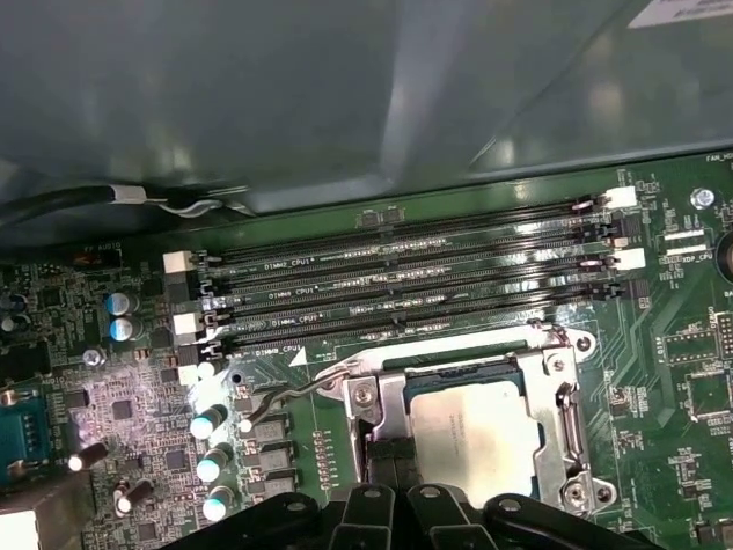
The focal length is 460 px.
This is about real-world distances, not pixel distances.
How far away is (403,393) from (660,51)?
0.121 meters

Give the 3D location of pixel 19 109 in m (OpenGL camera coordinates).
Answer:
(-0.054, 0.026, -0.070)

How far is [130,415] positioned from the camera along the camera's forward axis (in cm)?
16.3

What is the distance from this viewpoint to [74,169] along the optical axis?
0.100 meters

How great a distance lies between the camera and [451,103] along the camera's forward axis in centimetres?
9.0

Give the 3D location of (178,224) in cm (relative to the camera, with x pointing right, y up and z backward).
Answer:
(-6.5, 1.8, -16.0)

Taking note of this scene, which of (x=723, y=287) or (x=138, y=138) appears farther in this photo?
(x=723, y=287)

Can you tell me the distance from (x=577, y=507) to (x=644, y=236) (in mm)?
101

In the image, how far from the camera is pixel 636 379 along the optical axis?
168 millimetres

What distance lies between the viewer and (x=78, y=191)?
11.1 cm

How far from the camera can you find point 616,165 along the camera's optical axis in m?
0.168

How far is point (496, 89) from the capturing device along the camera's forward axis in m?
0.085

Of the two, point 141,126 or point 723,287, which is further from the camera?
point 723,287

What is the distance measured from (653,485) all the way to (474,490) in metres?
0.069

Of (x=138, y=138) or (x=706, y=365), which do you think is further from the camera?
(x=706, y=365)

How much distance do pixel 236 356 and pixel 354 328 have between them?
0.143 feet

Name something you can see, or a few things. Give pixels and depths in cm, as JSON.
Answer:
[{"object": "green motherboard", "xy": [679, 380], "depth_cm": 16.9}, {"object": "cpu cover", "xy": [569, 419], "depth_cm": 16.1}]

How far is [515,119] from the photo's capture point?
10.5cm
